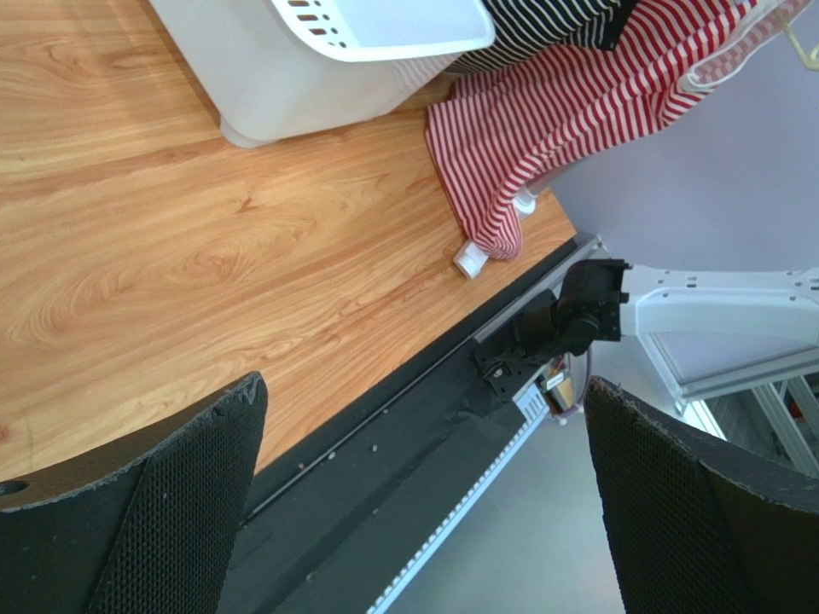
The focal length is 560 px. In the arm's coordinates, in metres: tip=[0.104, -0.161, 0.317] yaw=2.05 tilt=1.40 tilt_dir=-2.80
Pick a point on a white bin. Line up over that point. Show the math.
White bin: pixel (306, 65)
Where the gripper would land: (141, 505)
Gap right in the image ~ 0.012 m
Gap up in the image ~ 0.292 m
Image right, in the arm's axes = (cos(yaw), sin(yaw)) = (cos(2.05), sin(2.05)) = (-0.461, 0.887)
Image up, in the arm's axes = (-sin(yaw), cos(yaw)) = (-0.887, -0.461)
Move = gap right * image right + gap up * image up = 0.012 * (-0.461, 0.887) + 0.292 * (-0.887, -0.461) = (-0.265, -0.124) m
New position = tip + move = (0.104, -0.161) + (-0.265, -0.124) = (-0.161, -0.285) m
Distance to move = sqrt((-0.265)**2 + (-0.124)**2) = 0.293 m
Lined up to begin with (within 0.02 m)? 0.293 >= 0.02, so no
